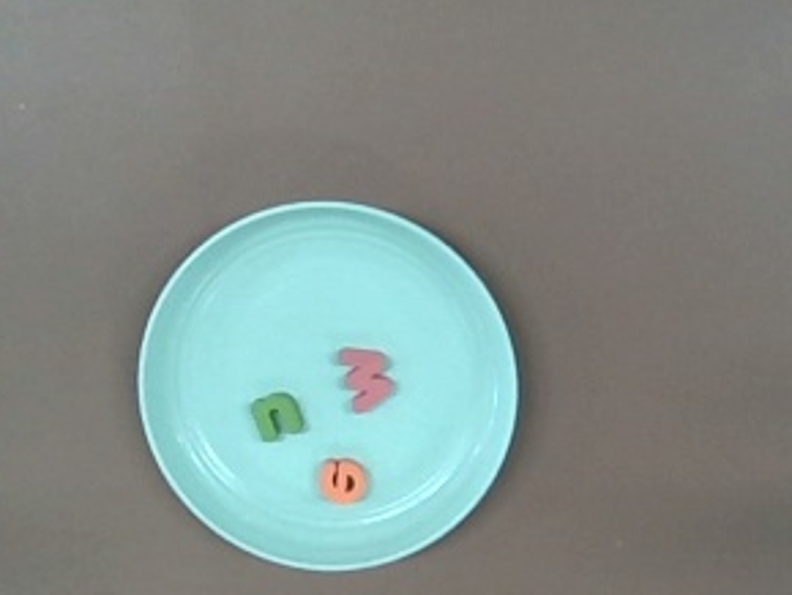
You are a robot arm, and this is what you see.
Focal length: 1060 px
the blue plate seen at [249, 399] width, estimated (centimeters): 19.8
